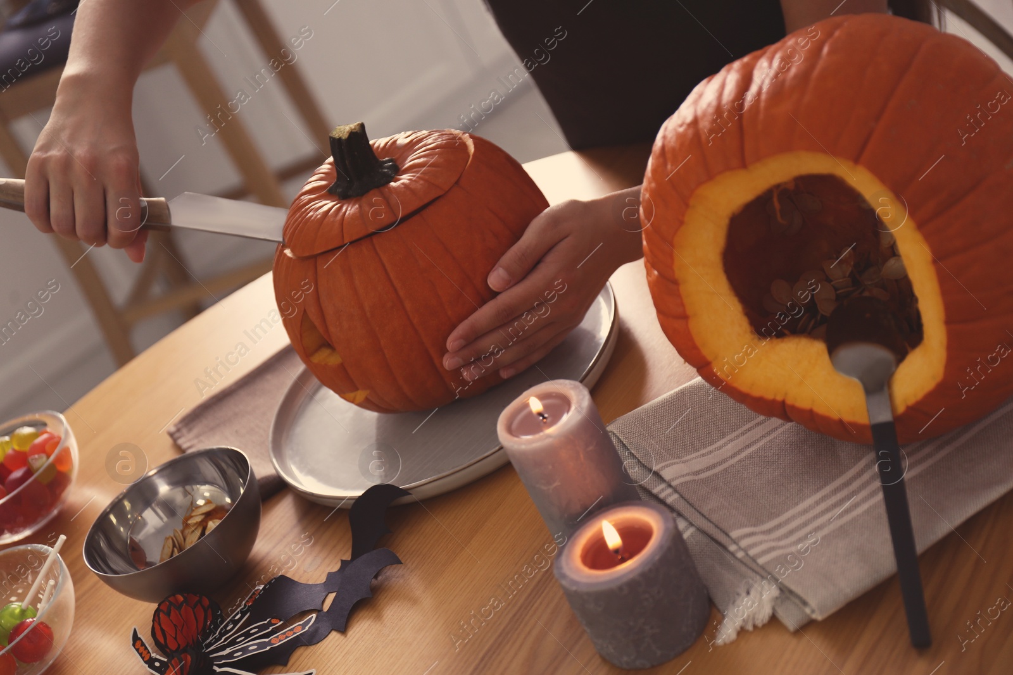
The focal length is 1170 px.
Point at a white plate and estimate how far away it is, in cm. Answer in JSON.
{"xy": [420, 439], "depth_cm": 91.4}
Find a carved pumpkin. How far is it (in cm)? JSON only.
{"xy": [397, 261], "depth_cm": 87.2}
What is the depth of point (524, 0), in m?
1.155
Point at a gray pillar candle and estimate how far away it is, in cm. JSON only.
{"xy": [563, 455], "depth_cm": 69.6}
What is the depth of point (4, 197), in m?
1.005
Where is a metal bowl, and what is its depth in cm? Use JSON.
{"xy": [165, 514], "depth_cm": 91.4}
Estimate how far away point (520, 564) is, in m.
0.774
